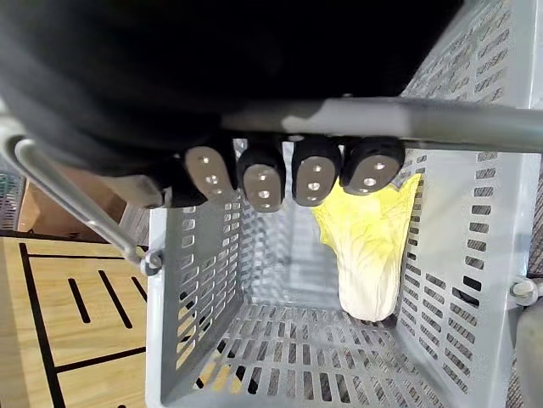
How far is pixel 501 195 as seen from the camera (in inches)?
5.69

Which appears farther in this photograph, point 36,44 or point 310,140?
point 310,140

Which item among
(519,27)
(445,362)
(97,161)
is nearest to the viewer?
(97,161)

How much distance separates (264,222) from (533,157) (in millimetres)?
261

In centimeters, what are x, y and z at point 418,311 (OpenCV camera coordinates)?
(14.6, 9.3, 24.3)

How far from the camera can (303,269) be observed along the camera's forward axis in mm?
342

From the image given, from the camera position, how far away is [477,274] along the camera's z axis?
164 millimetres

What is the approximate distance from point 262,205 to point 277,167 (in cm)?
1.8

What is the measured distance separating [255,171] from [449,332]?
21.6cm

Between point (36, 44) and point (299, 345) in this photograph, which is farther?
point (299, 345)

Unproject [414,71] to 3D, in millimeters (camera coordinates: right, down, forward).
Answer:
(36, -34, 61)

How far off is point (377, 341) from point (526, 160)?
0.218m

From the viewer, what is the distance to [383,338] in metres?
0.279

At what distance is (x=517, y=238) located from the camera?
0.438 ft

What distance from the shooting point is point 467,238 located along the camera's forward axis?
0.175 m

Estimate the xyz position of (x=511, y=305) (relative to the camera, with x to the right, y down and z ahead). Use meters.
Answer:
(0.132, 0.049, 0.135)

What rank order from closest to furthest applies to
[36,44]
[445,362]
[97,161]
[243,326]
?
[36,44]
[97,161]
[445,362]
[243,326]

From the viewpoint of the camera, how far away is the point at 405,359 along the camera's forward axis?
25.0 cm

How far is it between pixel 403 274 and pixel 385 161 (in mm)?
249

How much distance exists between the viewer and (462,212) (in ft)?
0.598

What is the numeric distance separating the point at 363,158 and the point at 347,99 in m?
0.016

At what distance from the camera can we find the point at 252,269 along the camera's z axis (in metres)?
0.353

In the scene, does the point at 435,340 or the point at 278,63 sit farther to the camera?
the point at 435,340
